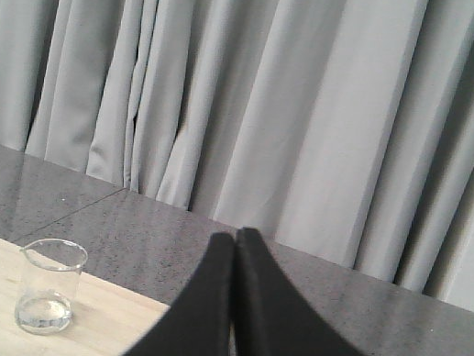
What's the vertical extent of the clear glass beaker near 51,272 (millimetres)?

It stands 61 millimeters high.

